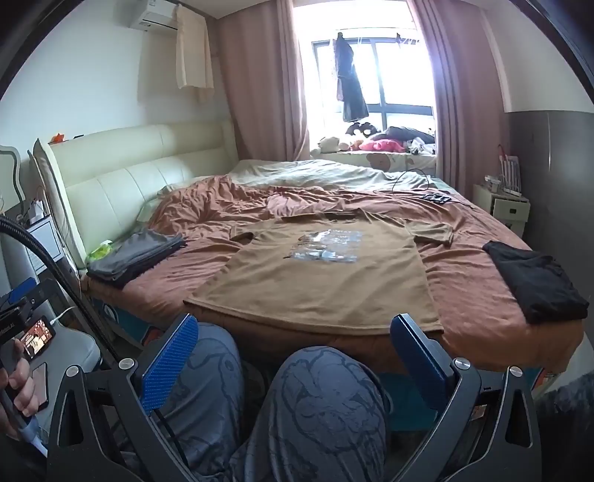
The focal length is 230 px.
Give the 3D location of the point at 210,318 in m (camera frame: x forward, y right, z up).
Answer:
(0.463, -0.180, -0.138)

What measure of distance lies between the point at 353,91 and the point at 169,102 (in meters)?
1.646

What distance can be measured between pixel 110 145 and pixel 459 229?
5.746 ft

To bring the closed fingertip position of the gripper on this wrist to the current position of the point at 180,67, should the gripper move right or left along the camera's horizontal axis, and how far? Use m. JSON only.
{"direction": "left", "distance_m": 0.845}

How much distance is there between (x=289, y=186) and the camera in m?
1.421

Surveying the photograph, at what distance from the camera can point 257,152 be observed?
2.001 meters

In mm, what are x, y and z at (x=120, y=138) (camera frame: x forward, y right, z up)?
(1010, -1050, 676)

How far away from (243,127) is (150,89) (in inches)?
37.38

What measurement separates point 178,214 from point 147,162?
554mm

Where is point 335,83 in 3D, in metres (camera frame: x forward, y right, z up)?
(1.895, 0.379, 1.646)

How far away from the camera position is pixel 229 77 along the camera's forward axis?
1762 mm

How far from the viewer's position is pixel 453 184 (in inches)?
62.00

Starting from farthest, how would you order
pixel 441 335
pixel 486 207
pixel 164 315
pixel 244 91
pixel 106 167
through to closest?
pixel 244 91 → pixel 486 207 → pixel 106 167 → pixel 164 315 → pixel 441 335

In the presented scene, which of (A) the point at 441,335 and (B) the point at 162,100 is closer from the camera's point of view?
(A) the point at 441,335

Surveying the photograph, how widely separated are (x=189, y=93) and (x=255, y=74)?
600mm

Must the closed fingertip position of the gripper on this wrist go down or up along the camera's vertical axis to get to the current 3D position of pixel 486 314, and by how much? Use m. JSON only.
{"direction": "down", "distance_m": 0.086}

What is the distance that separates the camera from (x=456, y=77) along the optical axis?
3.890ft

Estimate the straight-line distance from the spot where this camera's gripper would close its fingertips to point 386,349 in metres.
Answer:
0.292

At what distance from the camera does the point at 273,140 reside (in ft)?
6.228

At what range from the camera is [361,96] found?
189.2 centimetres

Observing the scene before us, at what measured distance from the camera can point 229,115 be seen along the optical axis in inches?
78.96

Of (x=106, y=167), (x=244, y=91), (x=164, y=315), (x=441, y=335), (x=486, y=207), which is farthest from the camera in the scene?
(x=244, y=91)

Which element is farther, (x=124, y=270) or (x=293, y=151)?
(x=293, y=151)

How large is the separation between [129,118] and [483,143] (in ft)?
8.598

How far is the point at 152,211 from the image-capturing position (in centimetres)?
106.9

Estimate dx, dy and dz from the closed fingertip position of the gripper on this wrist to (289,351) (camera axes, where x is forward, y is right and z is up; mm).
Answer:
(283, -14, -145)
